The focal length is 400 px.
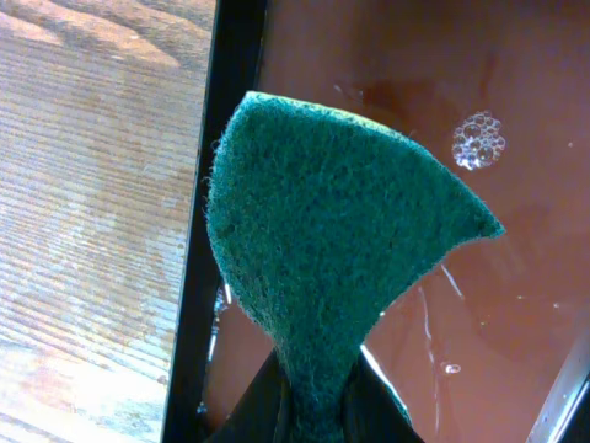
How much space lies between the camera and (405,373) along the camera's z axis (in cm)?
19.8

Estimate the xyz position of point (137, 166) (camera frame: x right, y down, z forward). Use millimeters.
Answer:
(-81, -28, 209)

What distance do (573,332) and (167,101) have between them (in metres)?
0.216

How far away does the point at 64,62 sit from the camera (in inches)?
7.94

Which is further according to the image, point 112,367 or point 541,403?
point 112,367

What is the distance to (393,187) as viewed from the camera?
74 mm

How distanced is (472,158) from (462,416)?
0.130m

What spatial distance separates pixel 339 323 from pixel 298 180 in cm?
2.8

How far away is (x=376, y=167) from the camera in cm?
7.3

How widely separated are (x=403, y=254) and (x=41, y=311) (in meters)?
0.255

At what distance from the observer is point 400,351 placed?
0.641 ft

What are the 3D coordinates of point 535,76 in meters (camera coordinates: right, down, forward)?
(0.093, -0.056, 0.149)

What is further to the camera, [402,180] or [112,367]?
[112,367]

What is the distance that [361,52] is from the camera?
0.530 ft

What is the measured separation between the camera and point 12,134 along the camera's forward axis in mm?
221

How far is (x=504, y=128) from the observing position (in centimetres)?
15.7

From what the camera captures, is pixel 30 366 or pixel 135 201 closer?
pixel 135 201

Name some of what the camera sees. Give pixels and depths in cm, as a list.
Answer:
- sponge (326, 246): 7.4 cm
